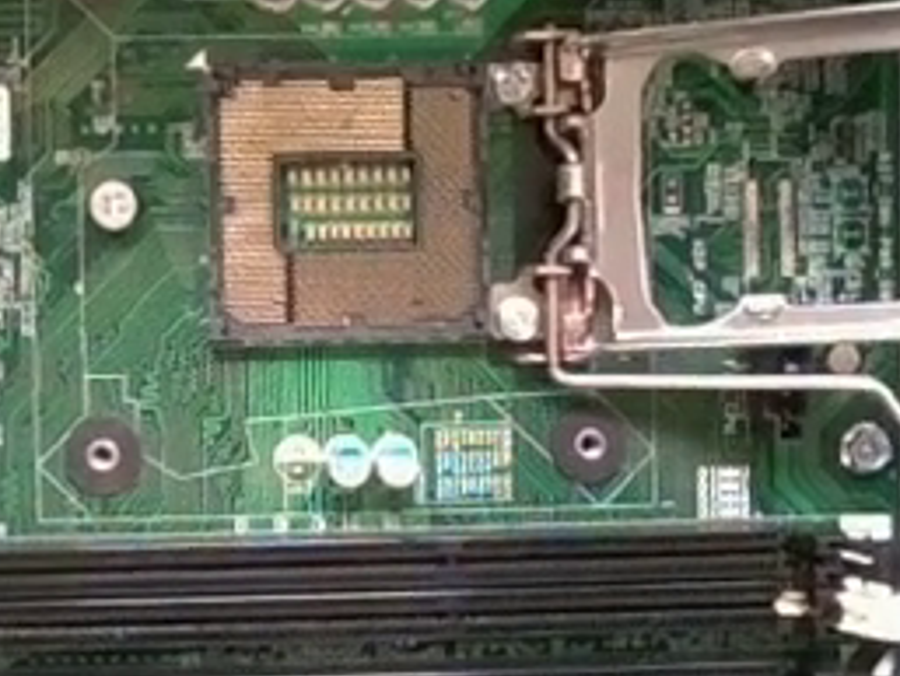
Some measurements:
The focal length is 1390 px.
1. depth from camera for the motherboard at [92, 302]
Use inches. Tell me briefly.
Estimated at 8.3 inches.
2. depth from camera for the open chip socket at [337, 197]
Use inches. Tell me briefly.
Estimated at 8.3 inches.
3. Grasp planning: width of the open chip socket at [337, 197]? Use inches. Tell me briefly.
My estimate is 1.6 inches.
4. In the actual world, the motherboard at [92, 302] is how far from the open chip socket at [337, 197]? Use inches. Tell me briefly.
Estimated: 1.6 inches.
